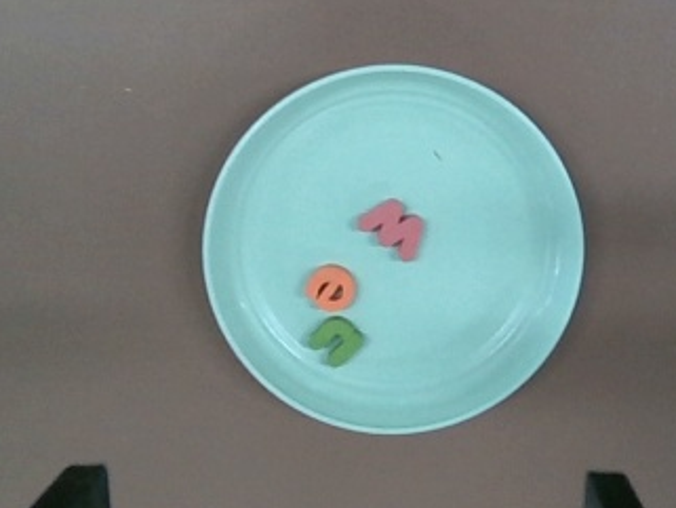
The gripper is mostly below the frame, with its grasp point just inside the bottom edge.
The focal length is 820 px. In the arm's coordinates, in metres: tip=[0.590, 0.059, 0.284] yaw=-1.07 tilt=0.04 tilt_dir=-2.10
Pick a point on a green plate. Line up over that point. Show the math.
Green plate: at (514, 211)
Going straight down, the gripper lands at: (371, 227)
Offset right in the picture: about 0.077 m
Offset up in the picture: about 0.007 m
Picture right, in the arm's axes = (cos(yaw), sin(yaw)) = (cos(-1.07), sin(-1.07)) = (0.480, -0.877)
Picture up, in the arm's axes = (-sin(yaw), cos(yaw)) = (0.877, 0.480)
Move = offset right * picture right + offset up * picture up = 0.077 * (0.480, -0.877) + 0.007 * (0.877, 0.480) = (0.043, -0.064) m
New position = tip + move = (0.590, 0.059) + (0.043, -0.064) = (0.633, -0.005) m
Length of the move = sqrt(0.043^2 + (-0.064)^2) = 0.077 m
Lined up before moving (within 0.02 m)? 0.077 >= 0.02, so no
